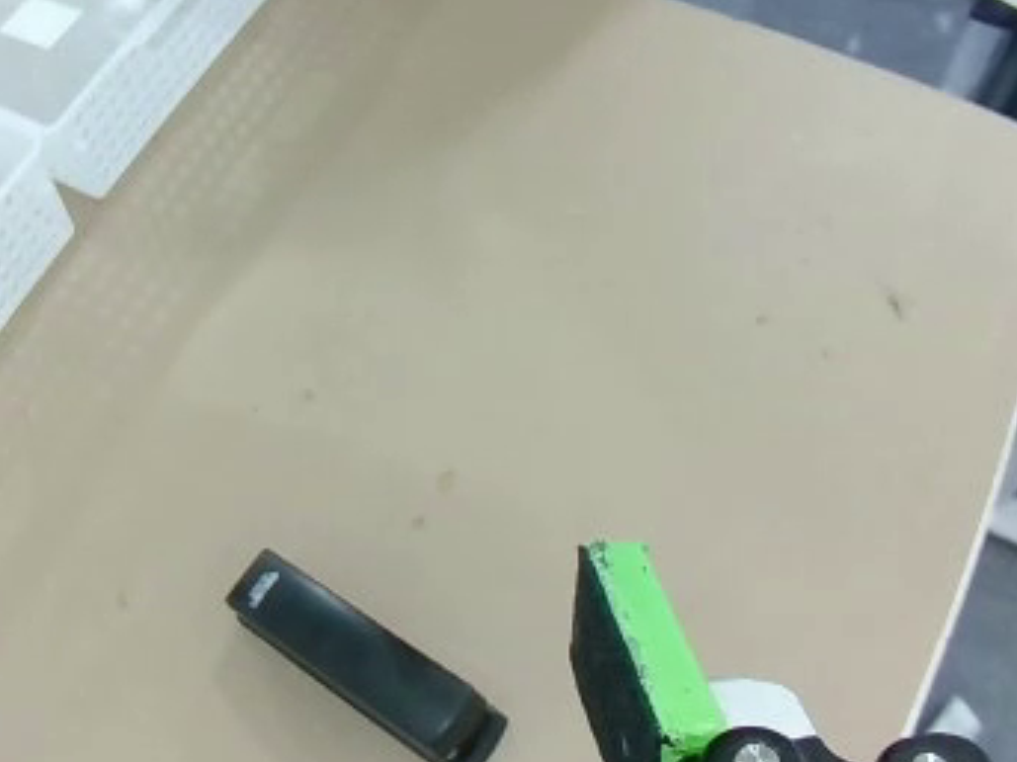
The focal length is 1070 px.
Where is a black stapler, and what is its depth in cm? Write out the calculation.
Pixel: (363, 662)
Edges: (241, 575), (489, 753)
Size in the image = √((489 − 241)² + (753 − 575)²) = 305 px
Real size ≈ 11.9 cm
Distance = focal length × real size / size in the image = 1070 × 11.9 / 305 = 41.7 cm
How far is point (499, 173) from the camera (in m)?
0.537
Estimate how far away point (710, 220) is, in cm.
50.3
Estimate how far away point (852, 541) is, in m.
0.416
